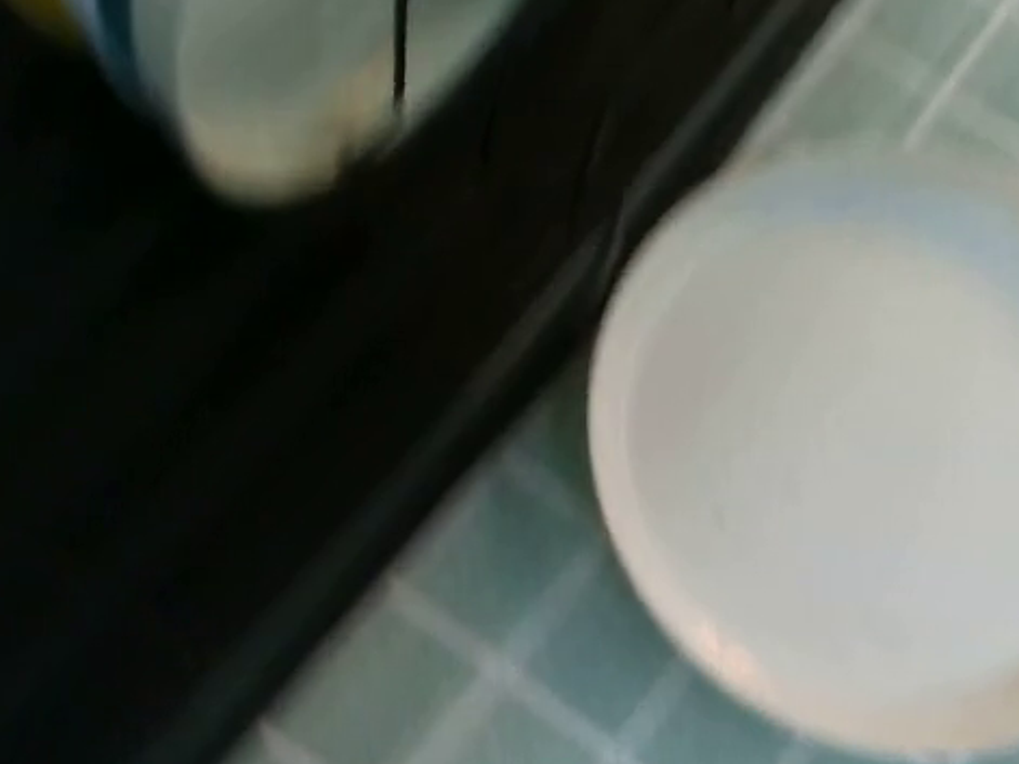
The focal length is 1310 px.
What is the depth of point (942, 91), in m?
0.476
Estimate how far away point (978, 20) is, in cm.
49.3
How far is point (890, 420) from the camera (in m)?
0.413
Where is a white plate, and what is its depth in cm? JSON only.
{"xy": [847, 429], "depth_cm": 40.9}
